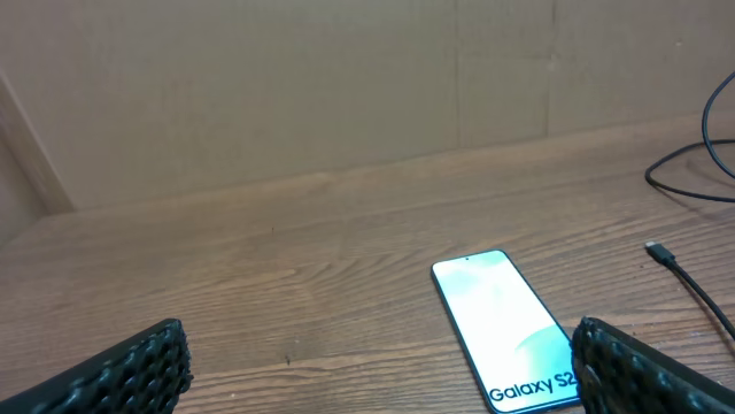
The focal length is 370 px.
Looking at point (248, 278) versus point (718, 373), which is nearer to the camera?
point (718, 373)

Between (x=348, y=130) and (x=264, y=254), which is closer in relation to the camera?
(x=264, y=254)

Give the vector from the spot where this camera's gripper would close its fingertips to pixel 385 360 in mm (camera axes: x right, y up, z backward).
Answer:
(14, -85, -194)

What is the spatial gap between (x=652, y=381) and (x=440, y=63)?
56.1 cm

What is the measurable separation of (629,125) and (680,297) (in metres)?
0.41

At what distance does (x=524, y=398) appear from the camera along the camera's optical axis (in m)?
0.24

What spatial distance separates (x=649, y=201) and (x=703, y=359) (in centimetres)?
21.8

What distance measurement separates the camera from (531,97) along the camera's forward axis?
0.59 m

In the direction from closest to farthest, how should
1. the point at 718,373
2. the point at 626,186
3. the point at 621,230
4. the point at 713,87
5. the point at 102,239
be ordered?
1. the point at 718,373
2. the point at 621,230
3. the point at 626,186
4. the point at 102,239
5. the point at 713,87

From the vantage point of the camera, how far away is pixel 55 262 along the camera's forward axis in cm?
49.9

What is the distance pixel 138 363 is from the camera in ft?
0.23

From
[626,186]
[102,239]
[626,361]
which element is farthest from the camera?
[102,239]

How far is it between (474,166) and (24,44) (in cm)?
66.3

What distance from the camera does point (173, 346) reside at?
0.08 m

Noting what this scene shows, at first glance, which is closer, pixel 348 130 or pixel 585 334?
pixel 585 334

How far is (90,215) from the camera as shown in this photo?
2.013ft

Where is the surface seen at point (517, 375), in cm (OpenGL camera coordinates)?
(10.2, -11.5, -25.4)

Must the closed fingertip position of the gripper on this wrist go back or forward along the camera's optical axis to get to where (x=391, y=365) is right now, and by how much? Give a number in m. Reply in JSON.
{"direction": "forward", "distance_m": 0.189}

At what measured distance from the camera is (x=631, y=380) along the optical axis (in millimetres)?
70

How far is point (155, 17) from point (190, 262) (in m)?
0.35

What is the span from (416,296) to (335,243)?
132 millimetres

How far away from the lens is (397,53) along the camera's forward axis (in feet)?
1.82

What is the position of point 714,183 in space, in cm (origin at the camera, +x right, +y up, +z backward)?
(40.4, 2.8, -43.1)

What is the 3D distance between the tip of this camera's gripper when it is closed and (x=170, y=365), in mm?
45

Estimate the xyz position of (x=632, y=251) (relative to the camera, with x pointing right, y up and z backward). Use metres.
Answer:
(0.251, -0.042, -0.352)

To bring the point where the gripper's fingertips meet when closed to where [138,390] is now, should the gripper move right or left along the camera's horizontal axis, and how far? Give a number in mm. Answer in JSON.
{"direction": "left", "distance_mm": 44}

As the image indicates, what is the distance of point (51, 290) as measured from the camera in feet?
1.45
